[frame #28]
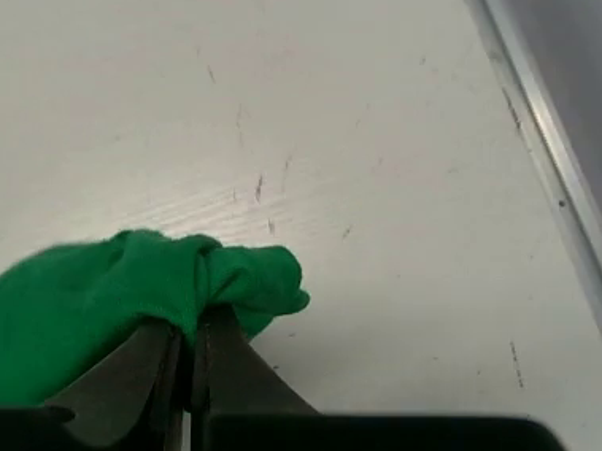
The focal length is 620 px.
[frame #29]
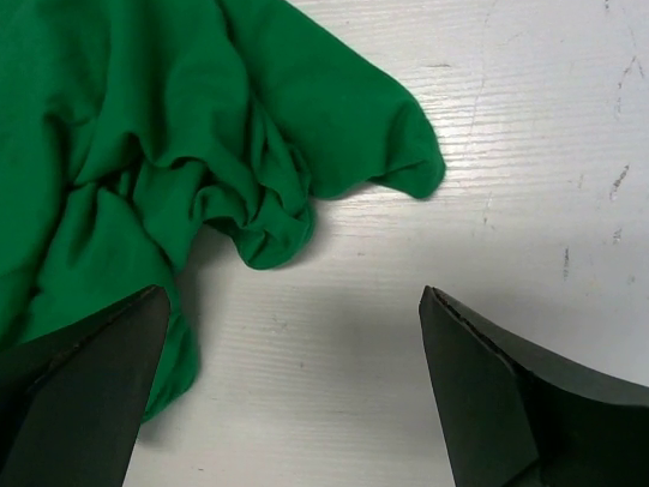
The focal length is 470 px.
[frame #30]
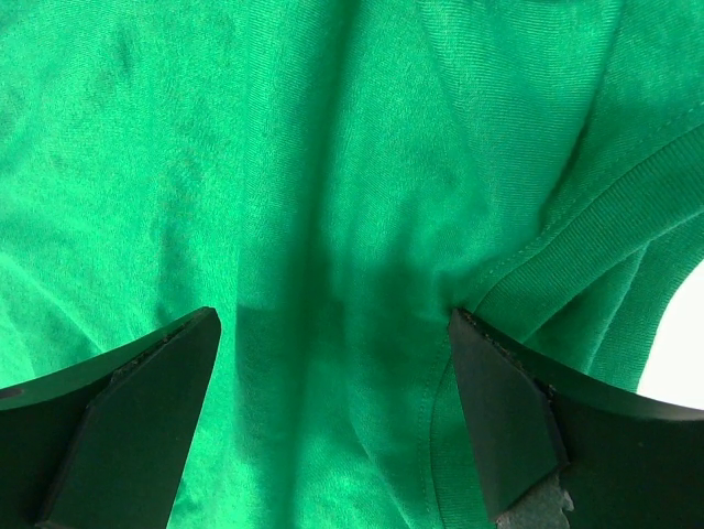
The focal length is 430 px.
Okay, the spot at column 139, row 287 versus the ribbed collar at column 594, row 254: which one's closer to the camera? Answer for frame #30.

the ribbed collar at column 594, row 254

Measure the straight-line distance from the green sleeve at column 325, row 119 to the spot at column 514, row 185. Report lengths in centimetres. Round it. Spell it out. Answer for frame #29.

nine centimetres

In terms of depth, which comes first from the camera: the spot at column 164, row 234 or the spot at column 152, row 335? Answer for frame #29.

the spot at column 152, row 335

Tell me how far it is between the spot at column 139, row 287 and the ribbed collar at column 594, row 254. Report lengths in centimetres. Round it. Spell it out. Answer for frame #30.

seventeen centimetres

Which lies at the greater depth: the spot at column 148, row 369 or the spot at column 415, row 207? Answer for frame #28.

the spot at column 415, row 207

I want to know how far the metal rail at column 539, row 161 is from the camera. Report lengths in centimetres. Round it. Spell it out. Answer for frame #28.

forty-two centimetres

